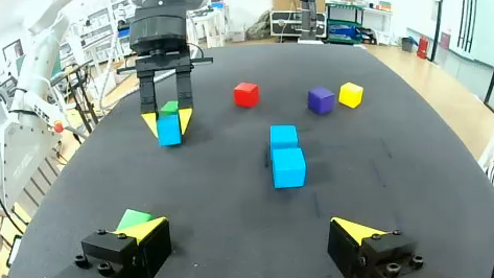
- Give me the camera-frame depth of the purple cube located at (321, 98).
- Roughly 31.8 cm from the viewpoint.
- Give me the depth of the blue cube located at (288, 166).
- Roughly 21.1 cm from the viewpoint.
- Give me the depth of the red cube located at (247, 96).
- Roughly 34.9 cm from the viewpoint.
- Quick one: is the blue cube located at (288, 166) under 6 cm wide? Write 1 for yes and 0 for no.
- 1
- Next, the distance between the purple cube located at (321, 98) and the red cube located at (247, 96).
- Looks like 11.7 cm.
